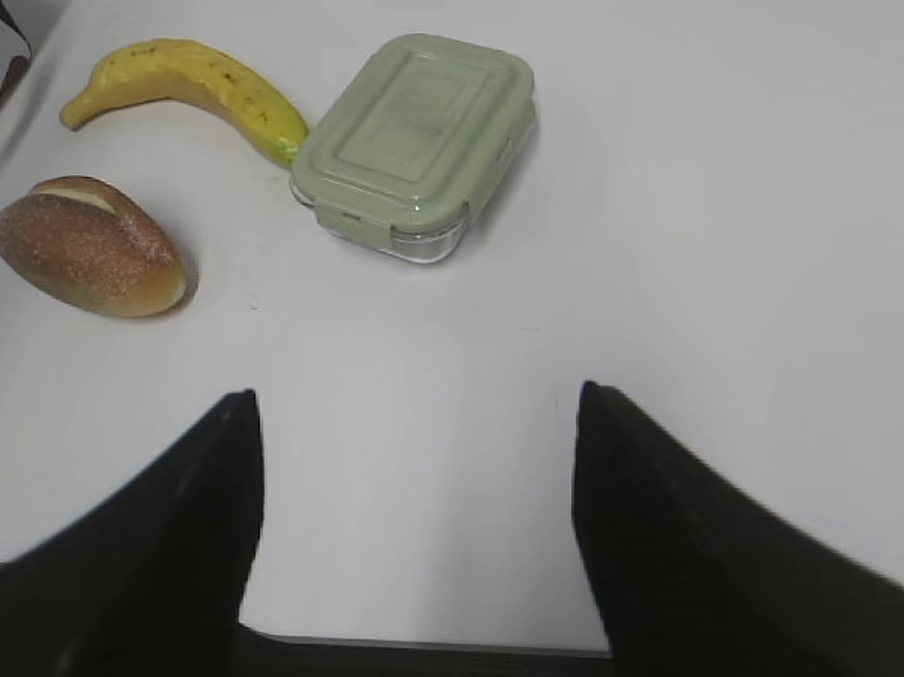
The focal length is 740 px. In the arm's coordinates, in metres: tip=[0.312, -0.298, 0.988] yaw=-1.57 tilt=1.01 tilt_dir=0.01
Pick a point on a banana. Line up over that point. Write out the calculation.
Banana: at (164, 68)
Spot straight below the gripper: (415, 647)
Offset right in the image ≈ -0.161 m
Offset up in the image ≈ 0.349 m
Image right, in the arm's axes = (cos(yaw), sin(yaw)) = (cos(-1.57), sin(-1.57)) = (0.001, -1.000)
Image up, in the arm's axes = (-sin(yaw), cos(yaw)) = (1.000, 0.001)
Move = offset right * image right + offset up * image up = -0.161 * (0.001, -1.000) + 0.349 * (1.000, 0.001) = (0.349, 0.161) m
Target = tip + move = (0.312, -0.298) + (0.349, 0.161) = (0.661, -0.137) m
Distance to move = sqrt(0.349^2 + 0.161^2) = 0.384 m
Lined up already (within 0.02 m)? 0.384 >= 0.02, so no
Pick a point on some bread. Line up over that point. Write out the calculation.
Bread: at (76, 238)
Spot straight below the gripper: (415, 647)
Offset right in the image ≈ -0.169 m
Offset up in the image ≈ 0.185 m
Image right, in the arm's axes = (cos(yaw), sin(yaw)) = (cos(-1.57), sin(-1.57)) = (0.001, -1.000)
Image up, in the arm's axes = (-sin(yaw), cos(yaw)) = (1.000, 0.001)
Move = offset right * image right + offset up * image up = -0.169 * (0.001, -1.000) + 0.185 * (1.000, 0.001) = (0.185, 0.169) m
Target = tip + move = (0.312, -0.298) + (0.185, 0.169) = (0.497, -0.129) m
Distance to move = sqrt(0.185^2 + 0.169^2) = 0.251 m
Lined up already (within 0.02 m)? 0.251 >= 0.02, so no
